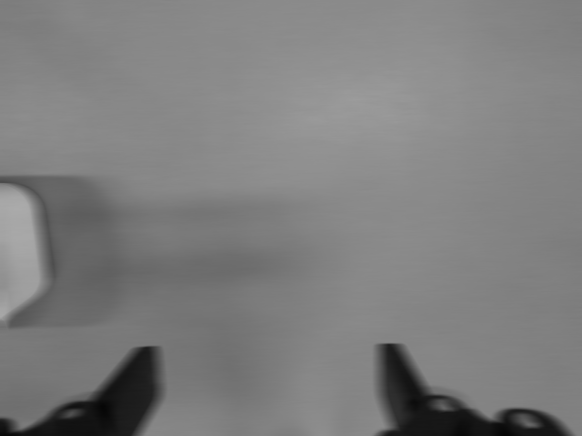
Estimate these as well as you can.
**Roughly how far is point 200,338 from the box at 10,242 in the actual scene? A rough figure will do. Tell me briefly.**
About 32 cm, straight-line.

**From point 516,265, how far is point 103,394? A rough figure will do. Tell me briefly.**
Around 65 cm.

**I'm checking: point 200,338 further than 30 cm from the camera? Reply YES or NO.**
YES.

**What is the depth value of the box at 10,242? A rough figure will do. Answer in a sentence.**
It's about 53 cm away.

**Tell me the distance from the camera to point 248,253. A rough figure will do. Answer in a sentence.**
The depth is 62 cm.

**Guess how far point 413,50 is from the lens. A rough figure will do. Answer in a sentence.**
Its depth is about 55 cm.

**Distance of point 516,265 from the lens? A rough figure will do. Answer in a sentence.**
Its depth is about 61 cm.

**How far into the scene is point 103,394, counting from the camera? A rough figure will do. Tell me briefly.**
12 cm.

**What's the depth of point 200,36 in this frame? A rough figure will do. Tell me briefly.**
56 cm, roughly.

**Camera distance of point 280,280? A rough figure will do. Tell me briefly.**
Estimated at 62 cm.

